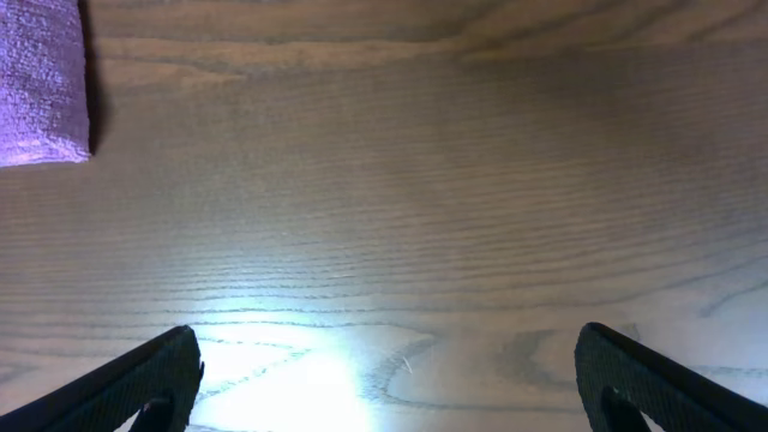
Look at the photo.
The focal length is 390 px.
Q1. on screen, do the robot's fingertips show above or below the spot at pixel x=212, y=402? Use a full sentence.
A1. In the shot, the robot's fingertips are above the spot at pixel x=212, y=402.

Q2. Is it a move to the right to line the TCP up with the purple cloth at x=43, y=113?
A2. No

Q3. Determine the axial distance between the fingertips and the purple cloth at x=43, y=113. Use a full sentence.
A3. The purple cloth at x=43, y=113 lies ahead of the gripper tips, along the gripper axis, by 150 millimetres.

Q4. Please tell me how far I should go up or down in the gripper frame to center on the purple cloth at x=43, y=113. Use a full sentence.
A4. The TCP, moving up or down in the end effector's frame to center on the purple cloth at x=43, y=113, needs to go 32 millimetres up.

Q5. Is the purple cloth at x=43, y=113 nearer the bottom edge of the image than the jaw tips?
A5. No.

